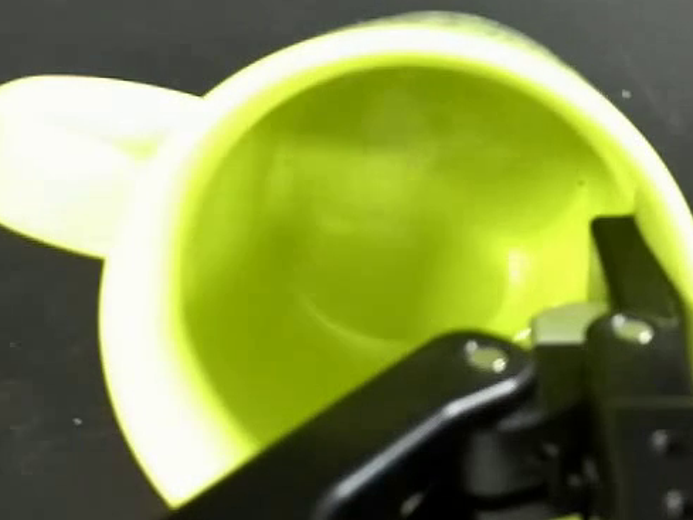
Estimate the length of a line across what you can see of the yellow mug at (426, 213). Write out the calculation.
True span: about 8.0 cm
Edge pixels: (101, 291), (658, 158)
Span in pixels = sqrt((658 - 101)^2 + (291 - 158)^2) = 573 px
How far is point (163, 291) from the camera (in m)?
0.150
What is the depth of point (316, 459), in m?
0.101
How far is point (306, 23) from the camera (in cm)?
27.4
